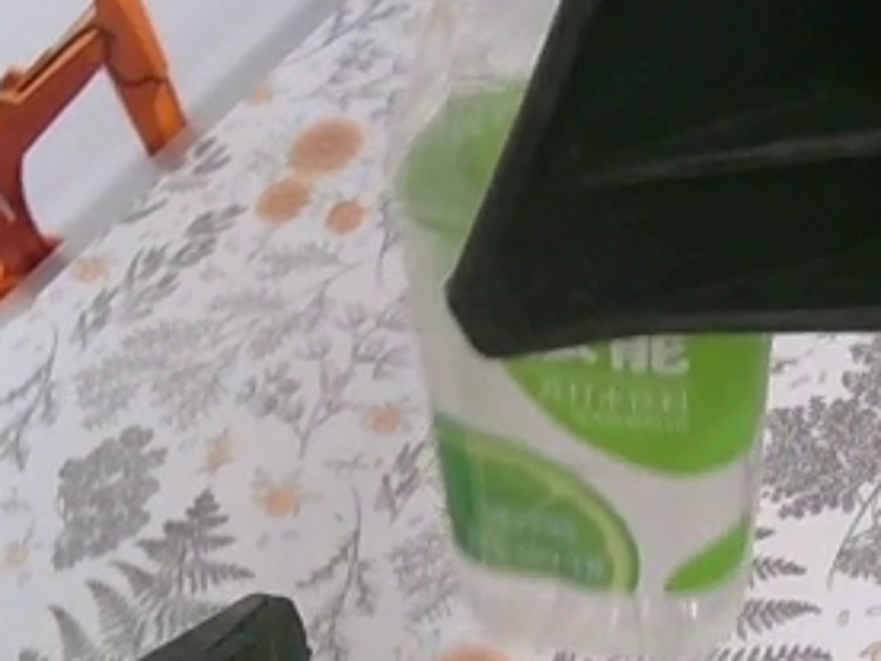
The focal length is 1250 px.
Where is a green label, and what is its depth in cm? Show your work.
Pixel: (665, 400)
Edges: (541, 405), (764, 405)
Size in the image = 764 - 541 = 223 px
Real size ≈ 3.6 cm
Depth = focal length * real size / size in the image = 1250 * 3.6 / 223 = 20.2 cm
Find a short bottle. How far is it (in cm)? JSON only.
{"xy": [601, 464], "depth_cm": 20.3}
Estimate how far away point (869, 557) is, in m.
0.491
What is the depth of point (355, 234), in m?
0.628
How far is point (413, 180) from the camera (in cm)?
18.7
